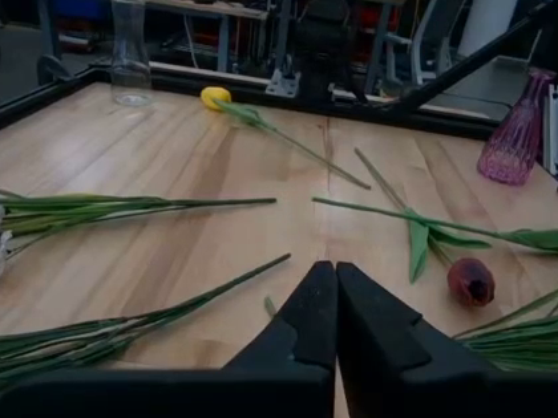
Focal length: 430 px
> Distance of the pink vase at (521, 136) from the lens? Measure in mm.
575 mm.
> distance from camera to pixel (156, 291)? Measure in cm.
30.3 cm.
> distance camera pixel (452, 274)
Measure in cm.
33.4 cm.
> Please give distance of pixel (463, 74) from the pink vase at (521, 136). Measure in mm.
161 mm.
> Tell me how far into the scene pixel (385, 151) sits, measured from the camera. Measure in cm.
60.0 cm.
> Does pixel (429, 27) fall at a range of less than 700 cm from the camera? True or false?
True.
